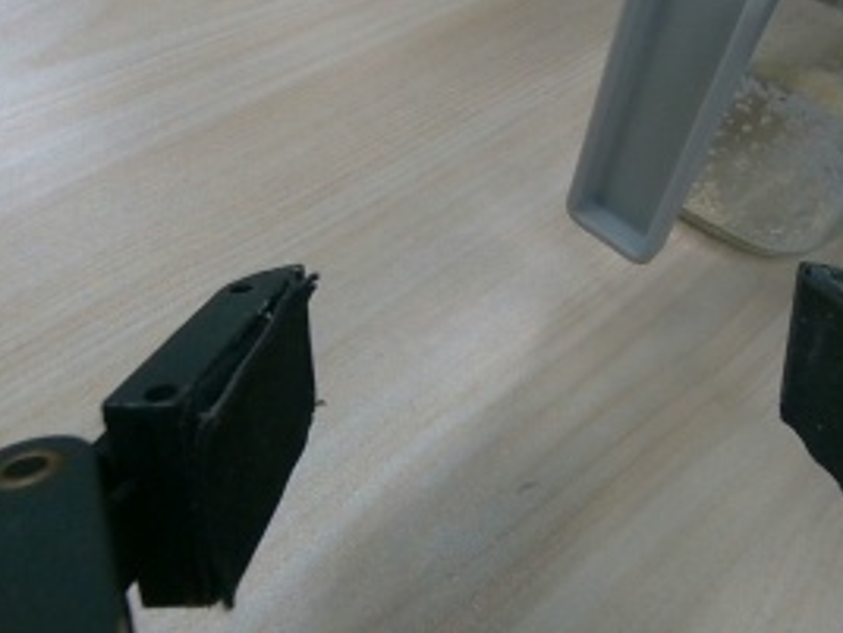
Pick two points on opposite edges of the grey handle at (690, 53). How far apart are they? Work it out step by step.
Real size ≈ 2.1 cm
Edges: (623, 17), (736, 78)
Apparent size = √((736 − 623)² + (78 − 17)²) = 128 px
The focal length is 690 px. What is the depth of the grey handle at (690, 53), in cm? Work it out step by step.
Distance from the camera = focal length × real size ÷ apparent size = 690 × 2.1 ÷ 128 = 11.3 cm
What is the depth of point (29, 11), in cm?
20.8
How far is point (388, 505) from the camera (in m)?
0.129
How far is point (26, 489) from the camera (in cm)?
5.9
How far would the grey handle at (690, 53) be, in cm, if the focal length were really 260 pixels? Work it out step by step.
Distance from the camera = focal length × real size ÷ apparent size = 260 × 2.1 ÷ 128 = 4.3 cm
